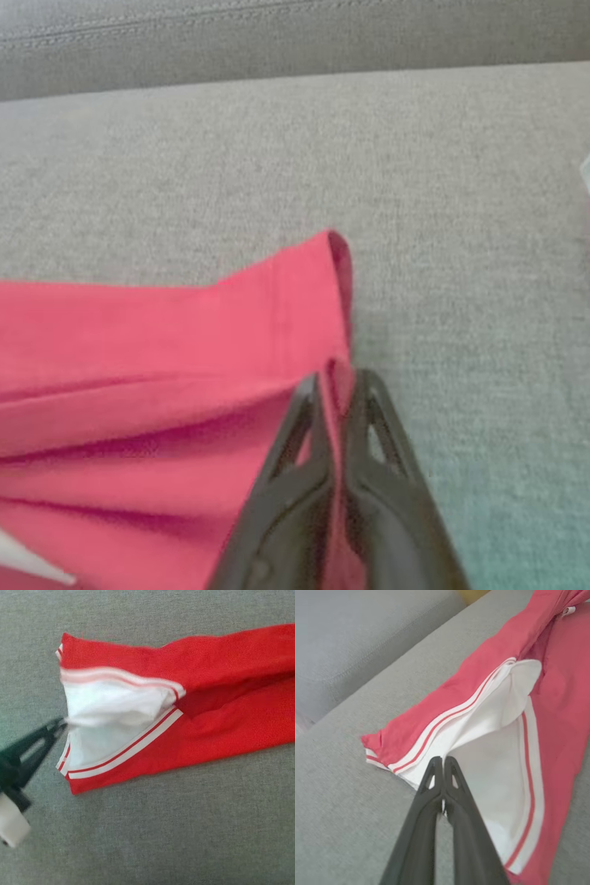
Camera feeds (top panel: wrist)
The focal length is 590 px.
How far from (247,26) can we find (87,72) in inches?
4.54

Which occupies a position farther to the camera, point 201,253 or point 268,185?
point 268,185

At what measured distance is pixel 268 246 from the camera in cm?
18.1

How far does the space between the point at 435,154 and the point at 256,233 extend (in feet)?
0.229

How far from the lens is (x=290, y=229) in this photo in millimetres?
185

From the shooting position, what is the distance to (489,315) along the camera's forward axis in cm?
15.2

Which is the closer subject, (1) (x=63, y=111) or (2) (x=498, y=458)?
(2) (x=498, y=458)

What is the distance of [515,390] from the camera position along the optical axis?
0.136 m

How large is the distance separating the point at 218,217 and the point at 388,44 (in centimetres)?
25.1

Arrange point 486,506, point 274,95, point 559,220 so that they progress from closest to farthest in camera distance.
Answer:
point 486,506, point 559,220, point 274,95

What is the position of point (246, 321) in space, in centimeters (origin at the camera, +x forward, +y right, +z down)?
(13.8, -1.1, 0.6)

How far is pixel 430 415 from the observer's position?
0.135 m

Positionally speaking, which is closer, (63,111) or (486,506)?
(486,506)

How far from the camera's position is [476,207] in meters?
0.181

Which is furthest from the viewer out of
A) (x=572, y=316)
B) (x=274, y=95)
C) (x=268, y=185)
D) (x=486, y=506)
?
(x=274, y=95)

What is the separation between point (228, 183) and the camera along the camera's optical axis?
0.684ft

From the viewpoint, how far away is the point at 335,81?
0.882 ft

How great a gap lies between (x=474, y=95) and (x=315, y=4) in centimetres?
19.2

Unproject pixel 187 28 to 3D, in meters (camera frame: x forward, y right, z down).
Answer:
(0.404, -0.070, -0.173)

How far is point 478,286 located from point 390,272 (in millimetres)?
25

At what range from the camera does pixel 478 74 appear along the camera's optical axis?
0.261 metres

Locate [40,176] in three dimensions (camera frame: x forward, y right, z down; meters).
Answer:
(0.229, -0.094, -0.044)
